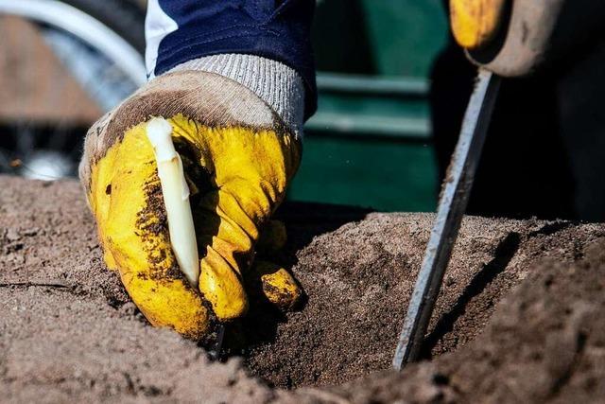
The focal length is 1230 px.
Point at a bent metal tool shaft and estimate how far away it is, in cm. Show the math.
Pixel: (446, 217)
Edge pixels: (401, 367), (489, 72)
Size in the image = √((489 − 401)² + (367 − 72)²) = 308 px
Physical size ≈ 16.6 cm
Depth = focal length × physical size / size in the image = 1230 × 16.6 / 308 = 66.3 cm
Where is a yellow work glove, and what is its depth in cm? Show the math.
Pixel: (218, 197)
Edge pixels: (190, 70), (194, 337)
Size in the image = √((194 − 190)² + (337 − 70)²) = 267 px
Physical size ≈ 16.0 cm
Depth = focal length × physical size / size in the image = 1230 × 16.0 / 267 = 73.7 cm
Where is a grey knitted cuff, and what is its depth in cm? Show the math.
Pixel: (260, 82)
Edge pixels: (185, 61), (303, 103)
Size in the image = √((303 − 185)² + (103 − 61)²) = 125 px
Physical size ≈ 8.2 cm
Depth = focal length × physical size / size in the image = 1230 × 8.2 / 125 = 80.7 cm
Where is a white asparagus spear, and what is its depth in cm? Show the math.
Pixel: (175, 199)
Edge pixels: (158, 117), (194, 286)
Size in the image = √((194 − 158)² + (286 − 117)²) = 173 px
Physical size ≈ 9.7 cm
Depth = focal length × physical size / size in the image = 1230 × 9.7 / 173 = 69.0 cm
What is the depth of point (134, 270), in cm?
69.1
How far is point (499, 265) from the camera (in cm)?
75.9
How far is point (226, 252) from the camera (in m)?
0.718
